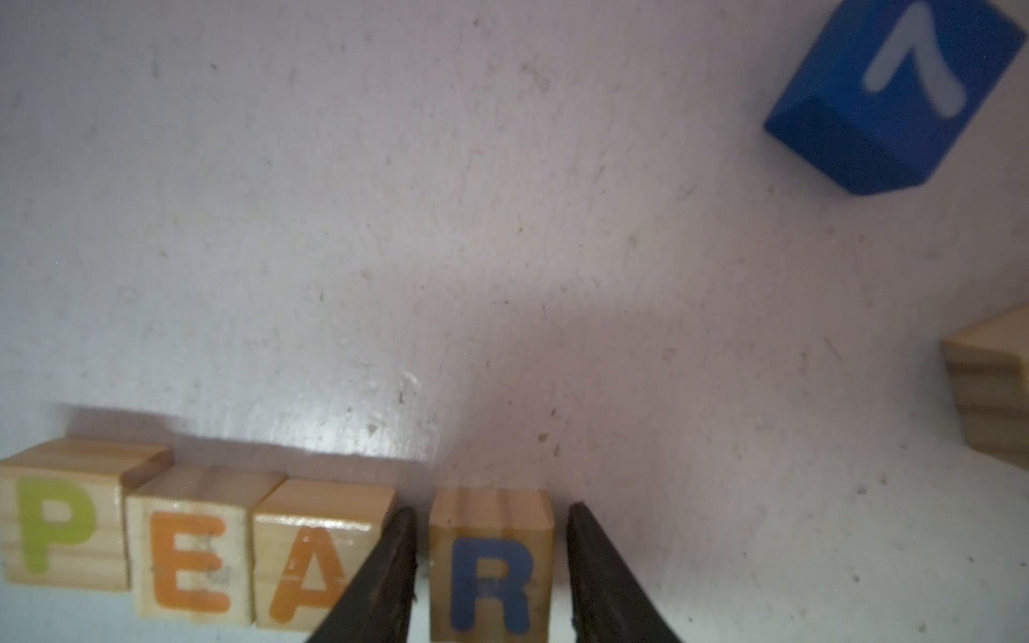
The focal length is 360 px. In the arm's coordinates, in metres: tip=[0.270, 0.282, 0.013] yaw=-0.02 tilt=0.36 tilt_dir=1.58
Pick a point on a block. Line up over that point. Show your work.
Block: at (317, 551)
Spot straight below the gripper: (500, 526)
Error right in the picture ≈ -0.042 m
Error up in the picture ≈ 0.001 m
Picture right, in the arm's axes = (cos(yaw), sin(yaw)) = (cos(-0.02), sin(-0.02)) = (1.000, -0.020)
Picture up, in the arm's axes = (-sin(yaw), cos(yaw)) = (0.020, 1.000)
Move = error right × picture right + error up × picture up = -0.042 × (1.000, -0.020) + 0.001 × (0.020, 1.000) = (-0.042, 0.002) m
New position = tip + move = (0.270, 0.282) + (-0.042, 0.002) = (0.228, 0.284) m
Length of the move = √((-0.042)² + 0.002²) = 0.042 m
Lined up already (within 0.02 m)? 0.042 ≥ 0.02, so no
